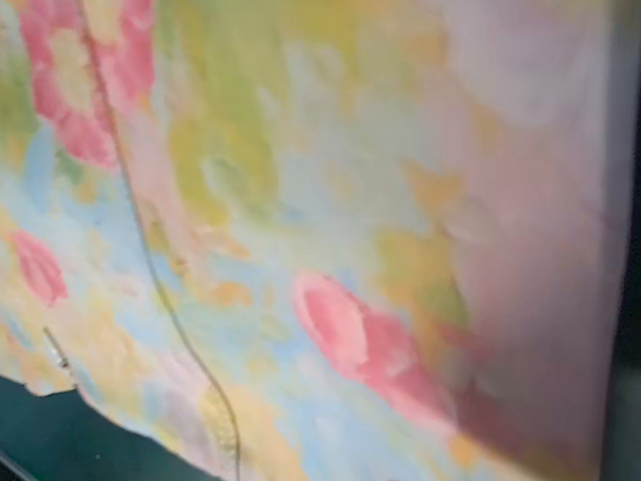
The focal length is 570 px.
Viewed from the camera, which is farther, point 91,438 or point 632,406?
point 91,438

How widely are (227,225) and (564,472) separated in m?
0.08

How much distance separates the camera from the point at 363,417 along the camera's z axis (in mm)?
126

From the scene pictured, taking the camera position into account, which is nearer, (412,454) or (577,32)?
(577,32)

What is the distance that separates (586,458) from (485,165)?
2.03 inches

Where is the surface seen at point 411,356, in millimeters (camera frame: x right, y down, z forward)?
(17, 20, 107)

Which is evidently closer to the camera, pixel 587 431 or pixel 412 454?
pixel 587 431

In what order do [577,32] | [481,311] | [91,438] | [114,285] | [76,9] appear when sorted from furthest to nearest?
[91,438], [114,285], [76,9], [481,311], [577,32]

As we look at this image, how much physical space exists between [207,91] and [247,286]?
0.04 metres

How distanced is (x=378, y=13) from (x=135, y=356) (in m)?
0.14

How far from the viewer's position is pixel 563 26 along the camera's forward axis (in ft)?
0.21

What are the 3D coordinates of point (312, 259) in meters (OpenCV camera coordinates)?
(-0.001, 0.003, 0.110)

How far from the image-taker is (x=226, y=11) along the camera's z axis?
9.1 centimetres

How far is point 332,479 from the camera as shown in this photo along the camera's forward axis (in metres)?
0.15

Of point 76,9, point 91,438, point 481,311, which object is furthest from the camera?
point 91,438

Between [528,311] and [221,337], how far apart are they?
8.2 centimetres

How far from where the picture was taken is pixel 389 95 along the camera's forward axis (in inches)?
3.22

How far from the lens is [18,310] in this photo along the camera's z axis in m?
0.23

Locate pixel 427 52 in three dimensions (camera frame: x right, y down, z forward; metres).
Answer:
(0.015, -0.024, 0.075)

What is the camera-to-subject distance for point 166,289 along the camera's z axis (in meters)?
0.15

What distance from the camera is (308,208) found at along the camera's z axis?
103mm

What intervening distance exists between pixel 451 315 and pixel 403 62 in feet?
0.13

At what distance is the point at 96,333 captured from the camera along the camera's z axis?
19.2 cm
